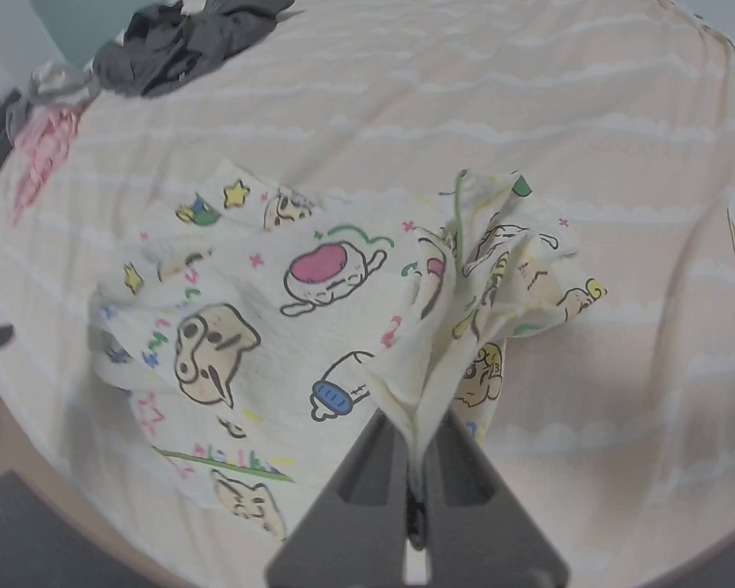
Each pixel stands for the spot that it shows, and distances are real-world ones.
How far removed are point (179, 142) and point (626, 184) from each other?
456mm

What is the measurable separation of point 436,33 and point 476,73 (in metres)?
0.124

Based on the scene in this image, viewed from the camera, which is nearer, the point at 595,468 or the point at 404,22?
the point at 595,468

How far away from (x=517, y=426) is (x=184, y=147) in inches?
15.65

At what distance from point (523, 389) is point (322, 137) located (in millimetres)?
252

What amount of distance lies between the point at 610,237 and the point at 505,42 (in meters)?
0.272

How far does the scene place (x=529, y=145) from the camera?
0.193 meters

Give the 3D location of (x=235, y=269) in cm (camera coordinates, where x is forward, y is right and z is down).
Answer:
(14.6, -6.8, -1.1)

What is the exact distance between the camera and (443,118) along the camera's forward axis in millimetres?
222

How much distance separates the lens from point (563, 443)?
0.136 metres

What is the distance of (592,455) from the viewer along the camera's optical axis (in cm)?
13.0

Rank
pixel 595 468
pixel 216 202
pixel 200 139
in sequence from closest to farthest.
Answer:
pixel 595 468
pixel 216 202
pixel 200 139

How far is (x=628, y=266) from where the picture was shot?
0.154 metres

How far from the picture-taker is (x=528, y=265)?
138 millimetres

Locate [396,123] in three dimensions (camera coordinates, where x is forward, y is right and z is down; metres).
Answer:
(0.231, 0.023, -0.152)

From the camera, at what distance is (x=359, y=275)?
0.477 ft

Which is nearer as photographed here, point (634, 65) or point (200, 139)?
point (634, 65)

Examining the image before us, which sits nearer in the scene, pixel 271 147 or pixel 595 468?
pixel 595 468

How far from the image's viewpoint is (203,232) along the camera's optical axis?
6.93 inches

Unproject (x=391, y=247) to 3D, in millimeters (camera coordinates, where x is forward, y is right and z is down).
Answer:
(151, 13, -24)

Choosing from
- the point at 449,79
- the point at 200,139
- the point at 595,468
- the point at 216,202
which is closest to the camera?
the point at 595,468

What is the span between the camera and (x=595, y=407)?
5.40 inches
